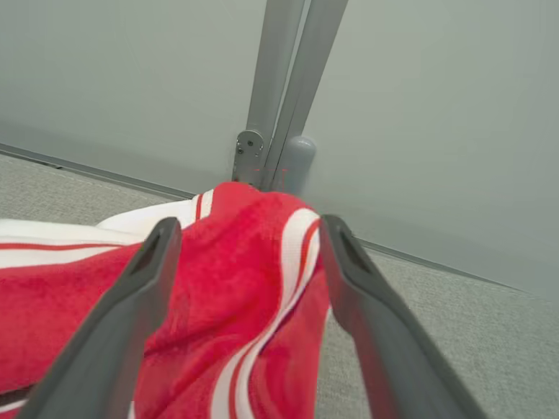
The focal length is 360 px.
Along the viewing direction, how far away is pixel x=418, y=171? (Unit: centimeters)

The depth is 47.5 centimeters.

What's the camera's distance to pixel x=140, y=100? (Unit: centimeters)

44.4 centimeters.

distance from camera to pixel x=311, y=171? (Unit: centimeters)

Maybe 50.1 centimeters.

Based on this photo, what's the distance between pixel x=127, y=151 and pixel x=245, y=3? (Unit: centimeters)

roughly 27.7 centimeters

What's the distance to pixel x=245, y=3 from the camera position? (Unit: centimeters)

Its depth is about 34.6 centimeters.

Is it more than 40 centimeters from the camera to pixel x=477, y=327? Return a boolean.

false

